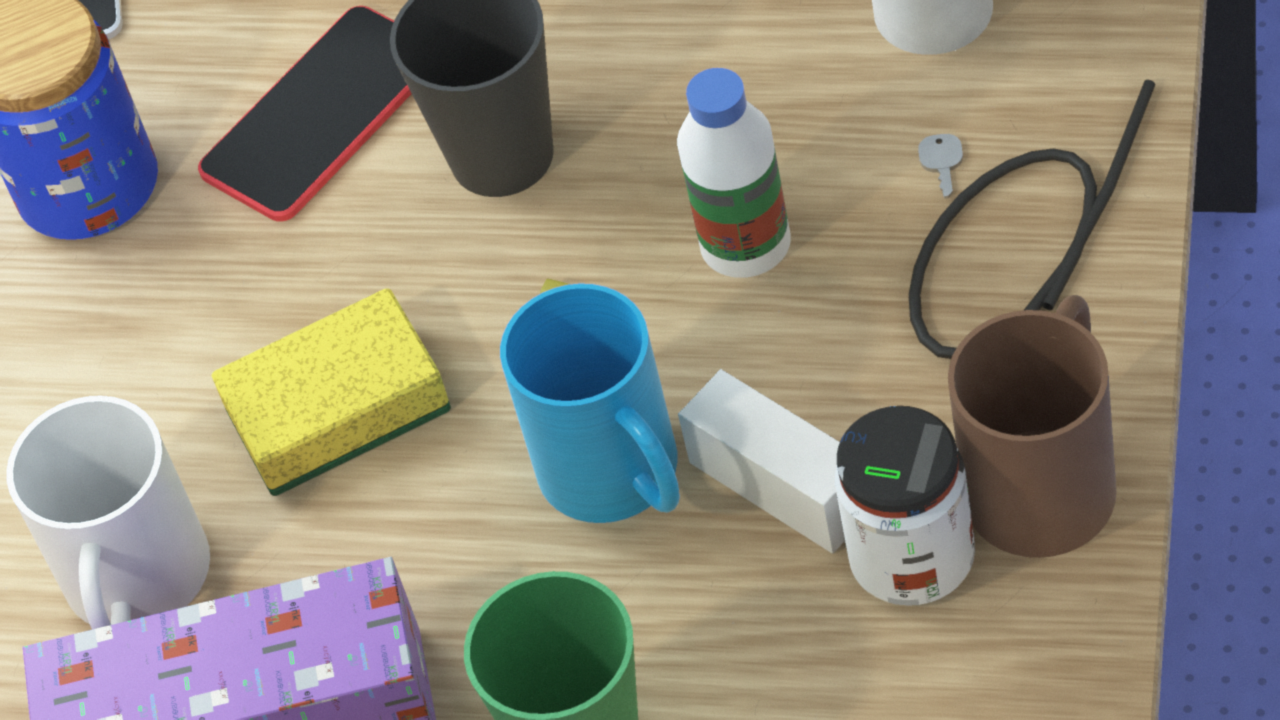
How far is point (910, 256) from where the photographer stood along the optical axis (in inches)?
75.32

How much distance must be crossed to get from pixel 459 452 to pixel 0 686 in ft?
0.882

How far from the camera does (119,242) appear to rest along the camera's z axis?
200.0cm

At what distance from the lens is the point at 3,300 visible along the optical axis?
198.8 centimetres

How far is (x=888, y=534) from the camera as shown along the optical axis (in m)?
1.727

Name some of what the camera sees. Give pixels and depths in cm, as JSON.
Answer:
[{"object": "jar", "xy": [904, 505], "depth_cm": 170.9}, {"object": "mug", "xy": [1031, 397], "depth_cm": 180.7}]

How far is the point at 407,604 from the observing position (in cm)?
178.5

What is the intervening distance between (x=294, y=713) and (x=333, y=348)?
0.244m

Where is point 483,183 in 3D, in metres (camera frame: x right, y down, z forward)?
(-0.087, -0.098, 1.968)

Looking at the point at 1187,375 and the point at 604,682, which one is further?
the point at 1187,375

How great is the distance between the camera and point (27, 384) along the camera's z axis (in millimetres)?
1951

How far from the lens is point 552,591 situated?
5.605 feet

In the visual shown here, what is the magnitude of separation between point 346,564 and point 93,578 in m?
0.147

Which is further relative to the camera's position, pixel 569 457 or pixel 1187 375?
pixel 1187 375

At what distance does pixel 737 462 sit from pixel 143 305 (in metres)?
0.374

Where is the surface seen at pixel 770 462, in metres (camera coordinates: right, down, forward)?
(0.066, 0.052, 1.793)

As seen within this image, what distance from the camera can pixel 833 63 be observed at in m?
2.000

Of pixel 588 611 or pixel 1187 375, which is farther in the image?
pixel 1187 375
